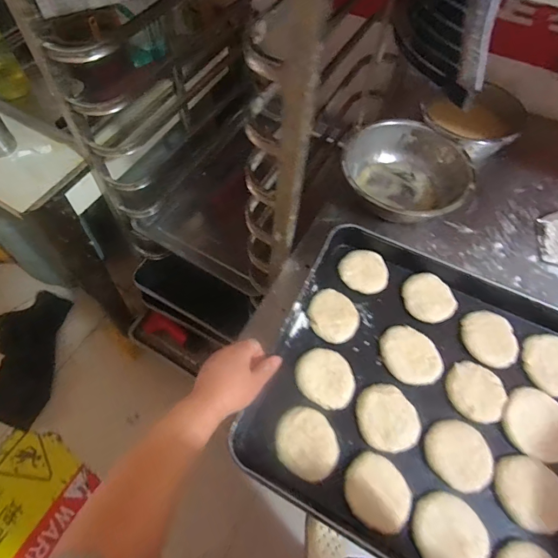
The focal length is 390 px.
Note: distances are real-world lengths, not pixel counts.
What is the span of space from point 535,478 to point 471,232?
38.2 centimetres

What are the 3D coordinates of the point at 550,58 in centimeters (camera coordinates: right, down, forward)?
(56.4, -46.7, 81.2)

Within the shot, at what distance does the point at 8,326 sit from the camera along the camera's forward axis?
1.46 m

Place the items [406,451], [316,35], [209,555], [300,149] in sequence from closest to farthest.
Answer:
[316,35] → [300,149] → [406,451] → [209,555]

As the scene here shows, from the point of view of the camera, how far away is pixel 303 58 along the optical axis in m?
0.32

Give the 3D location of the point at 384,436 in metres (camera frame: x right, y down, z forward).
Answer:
(0.135, 0.201, 0.543)

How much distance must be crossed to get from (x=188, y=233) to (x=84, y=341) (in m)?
0.75

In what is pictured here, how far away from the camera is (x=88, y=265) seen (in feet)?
3.13

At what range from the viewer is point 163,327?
4.065 ft

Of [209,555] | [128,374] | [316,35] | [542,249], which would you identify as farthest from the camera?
[128,374]

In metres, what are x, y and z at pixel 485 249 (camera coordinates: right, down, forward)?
(0.360, -0.057, 0.712)

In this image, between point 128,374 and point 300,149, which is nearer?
point 300,149

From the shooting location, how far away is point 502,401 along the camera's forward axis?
57.8 cm

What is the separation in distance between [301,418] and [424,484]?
0.557 feet

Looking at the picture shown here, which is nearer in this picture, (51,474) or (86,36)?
(86,36)

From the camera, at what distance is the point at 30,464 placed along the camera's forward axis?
4.204 ft

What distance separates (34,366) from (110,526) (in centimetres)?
134.0

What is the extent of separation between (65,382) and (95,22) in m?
1.20

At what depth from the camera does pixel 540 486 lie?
538 mm

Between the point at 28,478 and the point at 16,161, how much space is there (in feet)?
3.44

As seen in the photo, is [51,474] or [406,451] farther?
[51,474]

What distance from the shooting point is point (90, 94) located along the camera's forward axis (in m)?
0.93

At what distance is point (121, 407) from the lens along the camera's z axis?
1.38 meters
